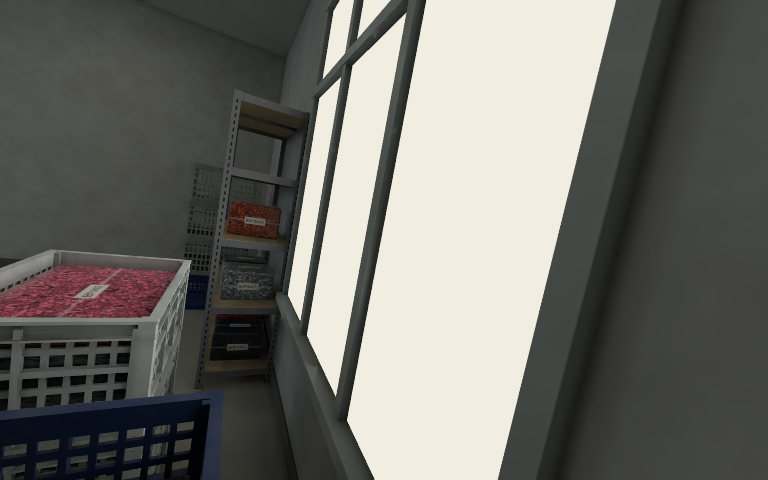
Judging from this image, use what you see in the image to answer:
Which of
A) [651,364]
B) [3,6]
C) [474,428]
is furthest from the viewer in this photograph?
[3,6]

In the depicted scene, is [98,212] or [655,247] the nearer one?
[655,247]

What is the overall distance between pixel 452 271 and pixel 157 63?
13.267 ft

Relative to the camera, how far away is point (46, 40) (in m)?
2.754

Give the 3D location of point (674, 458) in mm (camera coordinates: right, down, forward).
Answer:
(257, 194, 267)

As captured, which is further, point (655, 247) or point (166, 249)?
point (166, 249)

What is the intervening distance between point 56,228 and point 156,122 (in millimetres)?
1429

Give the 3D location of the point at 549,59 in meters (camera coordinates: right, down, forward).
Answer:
(0.228, -0.248, 0.414)

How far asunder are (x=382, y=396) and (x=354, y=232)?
48.4cm

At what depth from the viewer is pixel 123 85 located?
3.035 m

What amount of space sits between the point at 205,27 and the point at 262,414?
3.830 meters

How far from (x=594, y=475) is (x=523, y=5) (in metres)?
0.630

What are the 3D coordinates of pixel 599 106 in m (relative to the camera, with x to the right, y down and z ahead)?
(0.230, -0.142, 0.321)

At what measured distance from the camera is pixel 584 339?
1.071 feet

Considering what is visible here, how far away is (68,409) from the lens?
50.0cm

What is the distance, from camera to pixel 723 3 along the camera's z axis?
0.274 m

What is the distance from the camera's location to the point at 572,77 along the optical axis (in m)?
0.381

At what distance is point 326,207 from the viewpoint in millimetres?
1260

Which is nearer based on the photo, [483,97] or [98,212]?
[483,97]

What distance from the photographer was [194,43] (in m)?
3.225

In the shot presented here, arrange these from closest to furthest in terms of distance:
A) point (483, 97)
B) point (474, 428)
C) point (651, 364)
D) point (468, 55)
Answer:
point (651, 364) → point (474, 428) → point (483, 97) → point (468, 55)

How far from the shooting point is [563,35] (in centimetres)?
40.0

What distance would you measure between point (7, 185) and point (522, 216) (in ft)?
14.520
